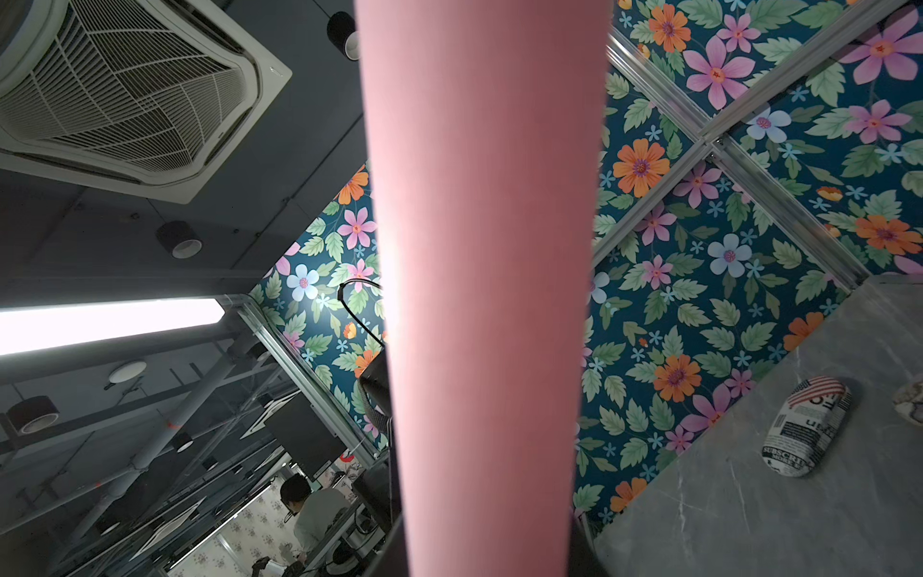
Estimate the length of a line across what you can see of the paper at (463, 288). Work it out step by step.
Physical size ≈ 3.8 cm
Edge pixels: (383, 288), (589, 288)
Size in pixels = 589 − 383 = 206 px
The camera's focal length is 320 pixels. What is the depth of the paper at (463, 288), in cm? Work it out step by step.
Distance from the camera = focal length × physical size / size in pixels = 320 × 3.8 / 206 = 5.9 cm
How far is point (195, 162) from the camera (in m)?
1.80
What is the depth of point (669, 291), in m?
0.73
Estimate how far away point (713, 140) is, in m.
0.68
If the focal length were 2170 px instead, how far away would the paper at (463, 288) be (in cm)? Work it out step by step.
Distance from the camera = focal length × physical size / size in pixels = 2170 × 3.8 / 206 = 40.0 cm
